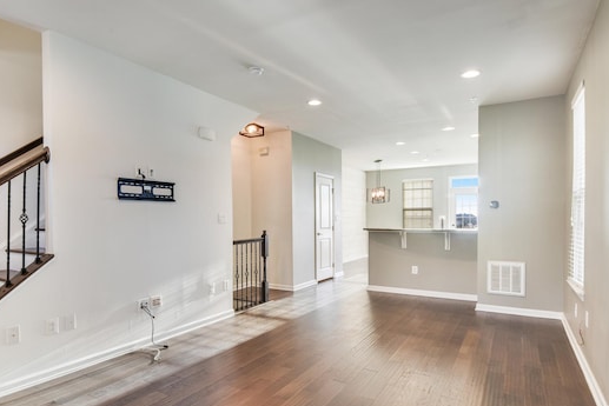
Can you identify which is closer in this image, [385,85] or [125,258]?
[125,258]

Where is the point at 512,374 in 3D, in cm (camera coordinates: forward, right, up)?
(298, 166, -138)

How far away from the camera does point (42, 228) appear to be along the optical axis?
136 inches

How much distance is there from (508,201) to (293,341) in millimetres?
3245

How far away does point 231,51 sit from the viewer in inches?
131

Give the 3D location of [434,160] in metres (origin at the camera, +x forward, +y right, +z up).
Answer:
(10.40, 3.56, 1.16)

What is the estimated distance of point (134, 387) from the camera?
8.89ft

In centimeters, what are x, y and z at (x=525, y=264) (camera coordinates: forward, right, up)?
(473, 278, -77)

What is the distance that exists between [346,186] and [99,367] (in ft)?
28.3

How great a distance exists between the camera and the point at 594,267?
2734 millimetres

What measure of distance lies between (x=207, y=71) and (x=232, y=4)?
4.11ft

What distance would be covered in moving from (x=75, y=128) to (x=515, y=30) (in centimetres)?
365

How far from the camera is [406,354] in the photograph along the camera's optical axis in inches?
134

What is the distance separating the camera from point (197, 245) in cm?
420

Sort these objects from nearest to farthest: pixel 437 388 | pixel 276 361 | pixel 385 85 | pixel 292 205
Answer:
pixel 437 388
pixel 276 361
pixel 385 85
pixel 292 205

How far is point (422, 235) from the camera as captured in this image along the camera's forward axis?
5921 millimetres

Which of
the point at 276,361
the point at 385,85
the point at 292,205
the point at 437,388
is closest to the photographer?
the point at 437,388

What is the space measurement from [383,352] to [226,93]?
330 cm

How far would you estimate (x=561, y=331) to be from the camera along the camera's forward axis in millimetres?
4109

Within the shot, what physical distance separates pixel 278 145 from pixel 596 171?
4584 millimetres

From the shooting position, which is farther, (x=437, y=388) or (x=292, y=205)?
(x=292, y=205)

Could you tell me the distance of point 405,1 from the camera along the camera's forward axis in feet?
8.49
